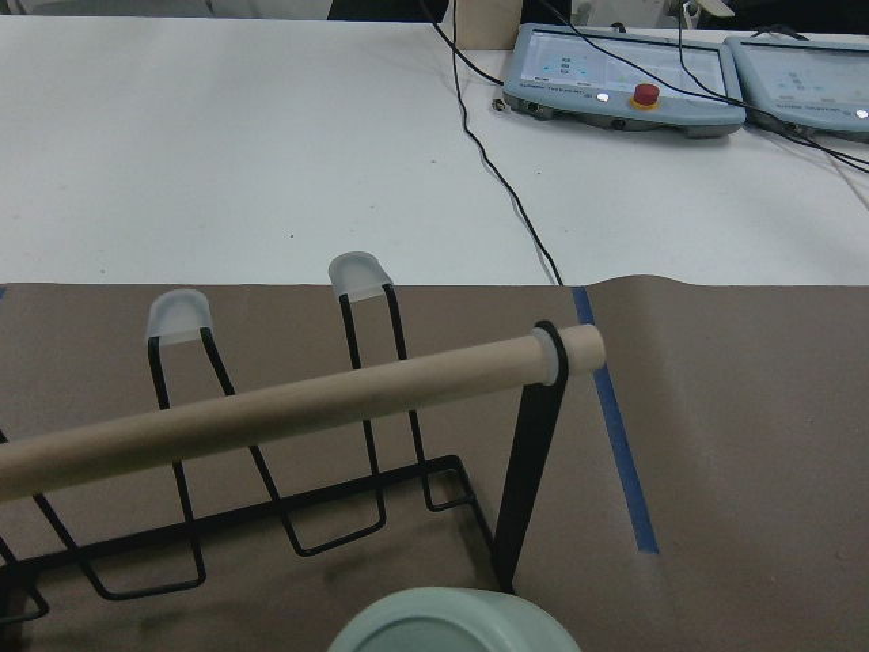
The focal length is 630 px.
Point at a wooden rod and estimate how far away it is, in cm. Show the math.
Pixel: (86, 454)
Edges: (266, 389), (277, 438)
Size in the image = √((277 − 266)² + (438 − 389)²) = 50 px
Physical size ≈ 1.3 cm
Distance = focal length × physical size ÷ size in the image = 630 × 1.3 ÷ 50 = 16.4 cm
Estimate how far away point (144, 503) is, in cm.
33.0
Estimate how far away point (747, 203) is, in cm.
70.9
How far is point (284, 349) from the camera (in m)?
0.406
